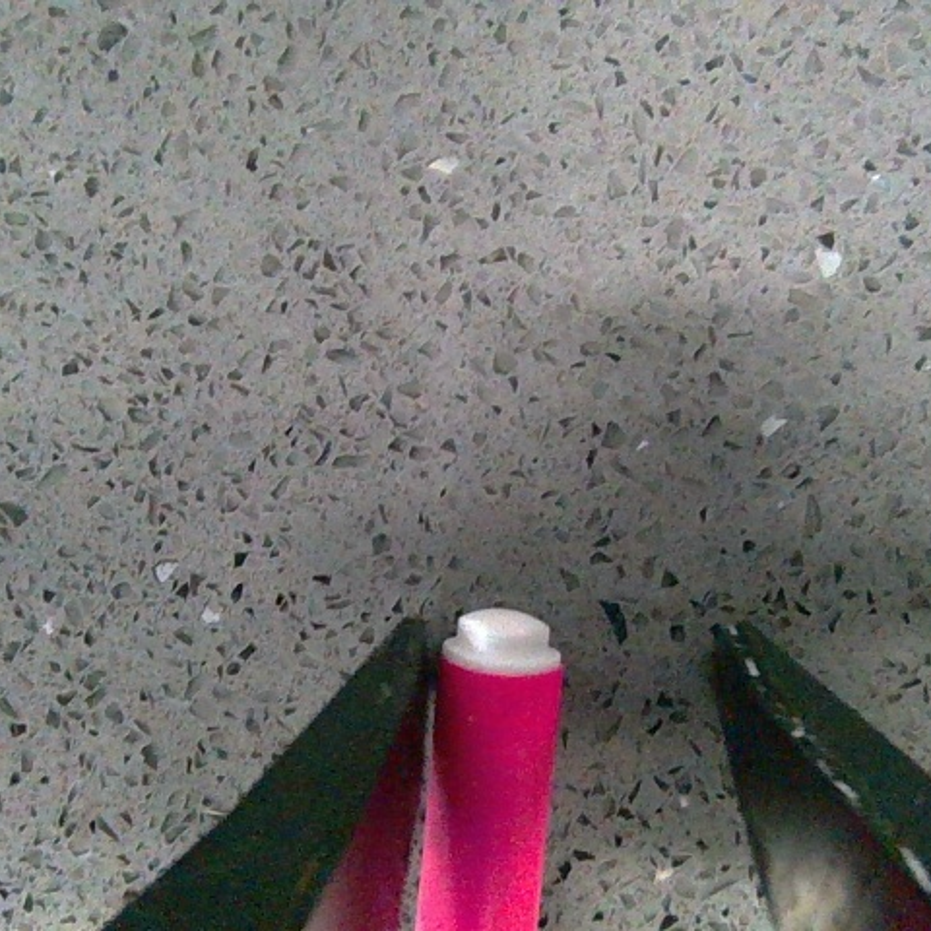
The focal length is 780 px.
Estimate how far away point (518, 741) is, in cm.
9.0
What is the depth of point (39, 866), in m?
0.107
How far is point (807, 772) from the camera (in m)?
0.074
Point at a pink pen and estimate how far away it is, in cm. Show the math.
Pixel: (501, 674)
Edge pixels: (430, 766), (552, 779)
Size in the image = √((552 - 430)² + (779 - 766)²) = 123 px
Physical size ≈ 1.5 cm
Depth = focal length · physical size / size in the image = 780 · 1.5 / 123 = 9.5 cm
